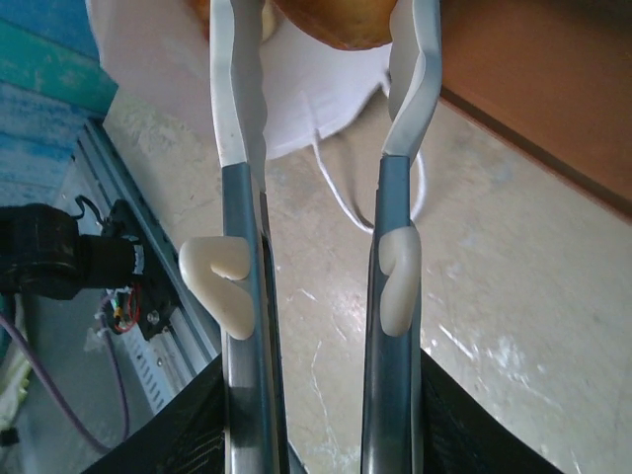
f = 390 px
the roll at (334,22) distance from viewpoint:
0.127 m
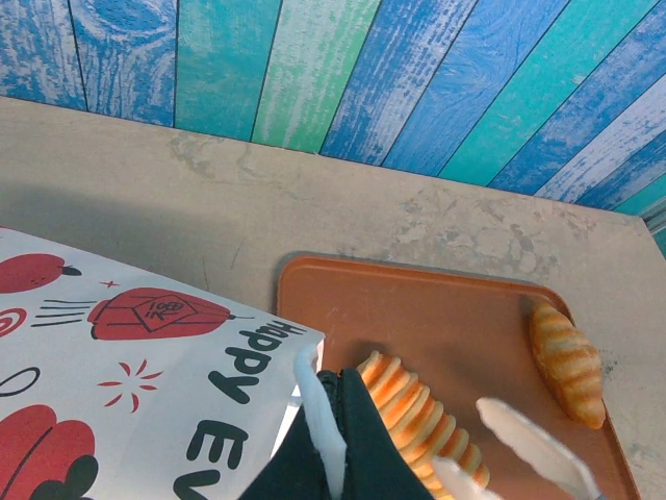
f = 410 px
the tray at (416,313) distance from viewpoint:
0.451 m
